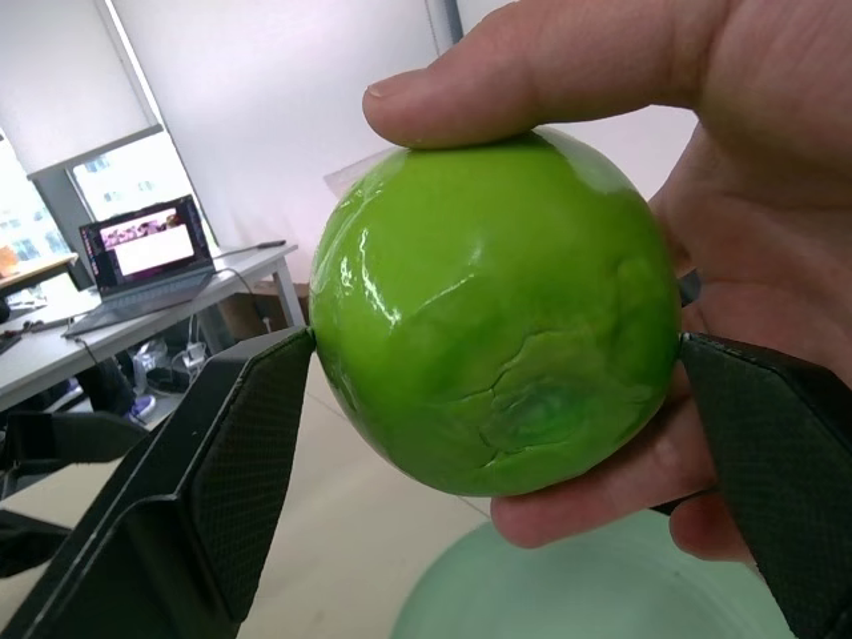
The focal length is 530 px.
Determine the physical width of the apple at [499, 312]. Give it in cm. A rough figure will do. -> roughly 7 cm
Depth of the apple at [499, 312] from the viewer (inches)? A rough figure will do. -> roughly 3 in
